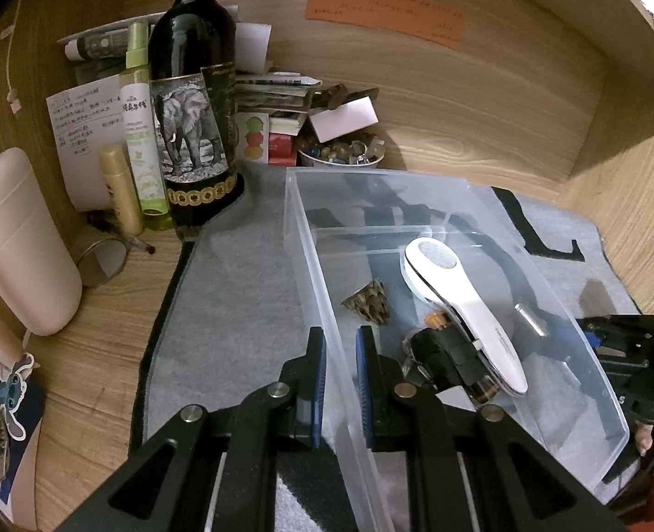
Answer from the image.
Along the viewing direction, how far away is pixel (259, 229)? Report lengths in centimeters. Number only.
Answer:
25.5
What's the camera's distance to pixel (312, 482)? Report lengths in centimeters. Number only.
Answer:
12.5
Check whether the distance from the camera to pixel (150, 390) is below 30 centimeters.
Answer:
Yes.
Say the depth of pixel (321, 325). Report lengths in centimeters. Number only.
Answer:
12.1
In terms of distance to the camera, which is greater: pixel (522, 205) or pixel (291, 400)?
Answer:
pixel (522, 205)
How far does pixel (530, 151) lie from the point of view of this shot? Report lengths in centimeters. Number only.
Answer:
37.4
